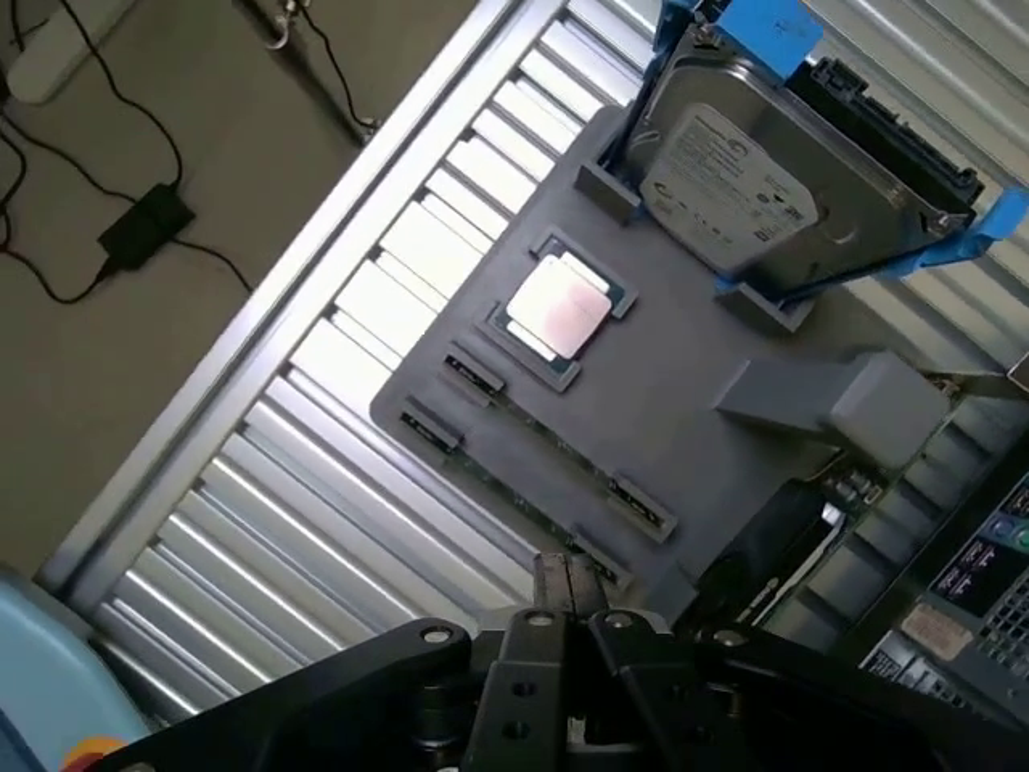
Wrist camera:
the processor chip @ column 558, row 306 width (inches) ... 1.6
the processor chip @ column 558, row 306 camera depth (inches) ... 12.4
